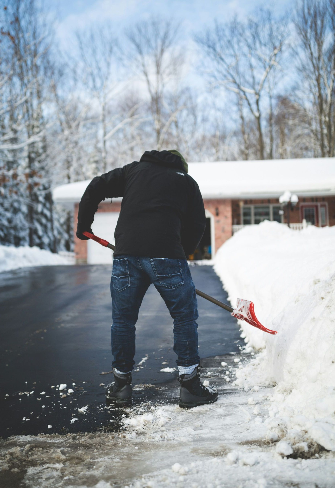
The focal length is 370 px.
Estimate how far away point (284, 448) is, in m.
1.611
